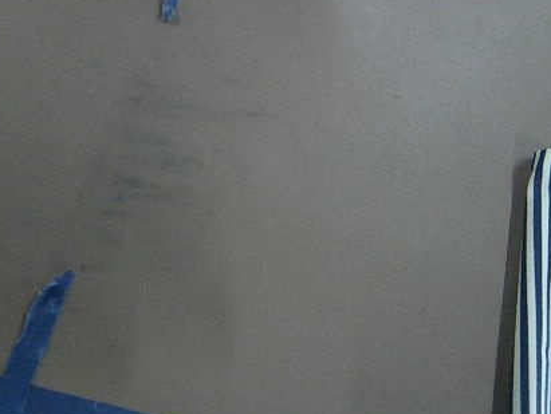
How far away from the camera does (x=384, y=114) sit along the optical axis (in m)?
0.264

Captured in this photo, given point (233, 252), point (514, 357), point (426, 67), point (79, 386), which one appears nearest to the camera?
point (79, 386)

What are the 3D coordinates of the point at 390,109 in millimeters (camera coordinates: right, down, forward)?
(50, -42, 266)

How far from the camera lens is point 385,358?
0.786ft

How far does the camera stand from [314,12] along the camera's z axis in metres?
0.265

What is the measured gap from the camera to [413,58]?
27.5 cm

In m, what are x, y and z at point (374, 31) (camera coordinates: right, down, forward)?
(0.044, -0.078, 0.272)

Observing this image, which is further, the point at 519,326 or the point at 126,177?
the point at 519,326

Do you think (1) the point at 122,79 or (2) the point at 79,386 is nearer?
(2) the point at 79,386

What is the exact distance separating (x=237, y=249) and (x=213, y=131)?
0.047m

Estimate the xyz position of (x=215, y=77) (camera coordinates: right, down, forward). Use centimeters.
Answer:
(-2.4, -5.2, 24.5)

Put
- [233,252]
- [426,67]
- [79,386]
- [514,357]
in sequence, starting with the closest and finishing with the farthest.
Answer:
[79,386] < [233,252] < [514,357] < [426,67]

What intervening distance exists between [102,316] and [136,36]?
0.106 meters

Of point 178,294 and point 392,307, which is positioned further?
point 392,307

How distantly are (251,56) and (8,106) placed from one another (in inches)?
3.70

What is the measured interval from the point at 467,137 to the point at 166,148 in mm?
132

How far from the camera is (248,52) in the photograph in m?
0.252

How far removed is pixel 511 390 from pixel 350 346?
70 millimetres

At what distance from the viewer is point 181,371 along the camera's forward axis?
21.8 cm

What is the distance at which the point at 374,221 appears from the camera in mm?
251

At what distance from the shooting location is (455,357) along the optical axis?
0.814 ft

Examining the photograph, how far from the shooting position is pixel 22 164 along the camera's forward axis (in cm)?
21.7

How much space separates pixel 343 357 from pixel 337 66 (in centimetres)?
11.9
